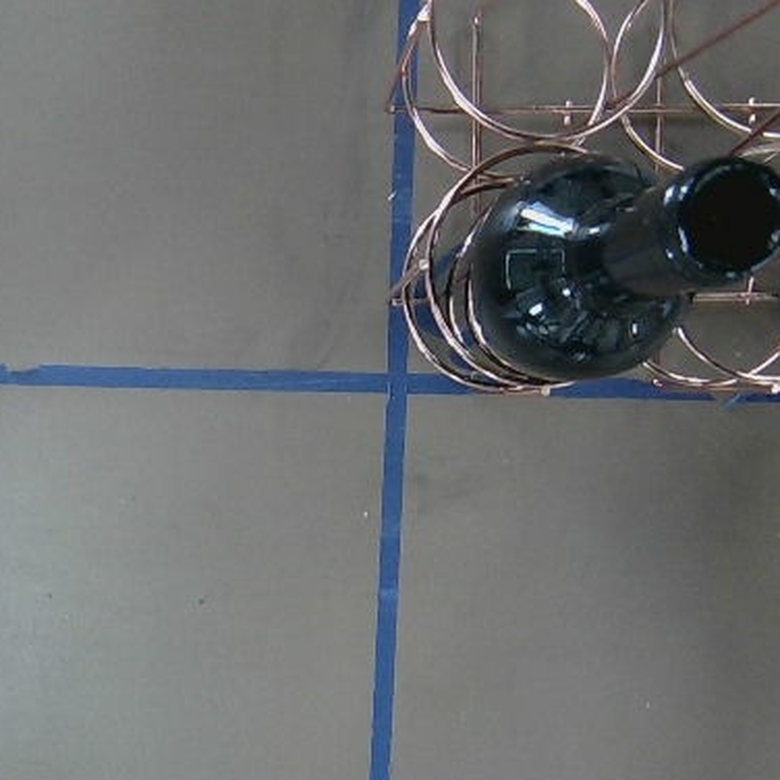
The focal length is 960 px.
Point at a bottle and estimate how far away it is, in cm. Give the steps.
Location: (588, 258)
Edge pixels: (552, 164), (680, 317)
Span in pixels = √((680 - 552)² + (317 - 164)²) = 199 px
True span ≈ 6.2 cm
Depth = focal length · true span / span in pixels = 960 · 6.2 / 199 = 29.9 cm
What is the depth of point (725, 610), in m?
0.48
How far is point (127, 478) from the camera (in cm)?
47.0
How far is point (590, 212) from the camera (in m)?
0.28
